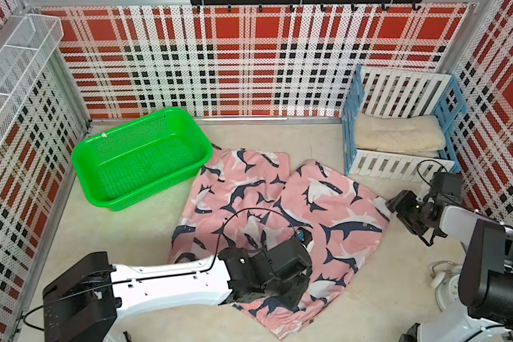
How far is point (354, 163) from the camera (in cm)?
104.7
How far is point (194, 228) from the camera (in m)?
0.965
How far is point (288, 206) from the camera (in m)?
1.019
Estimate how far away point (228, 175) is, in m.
1.089
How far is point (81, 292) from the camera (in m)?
0.426
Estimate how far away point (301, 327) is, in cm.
78.2
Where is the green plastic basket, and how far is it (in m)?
(126, 166), 1.110 m
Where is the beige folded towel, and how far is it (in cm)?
(384, 135), 110.0 cm
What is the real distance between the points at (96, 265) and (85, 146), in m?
0.683
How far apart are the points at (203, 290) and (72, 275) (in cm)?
17.7
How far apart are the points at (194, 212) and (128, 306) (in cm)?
54.1
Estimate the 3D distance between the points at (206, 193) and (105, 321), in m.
0.605
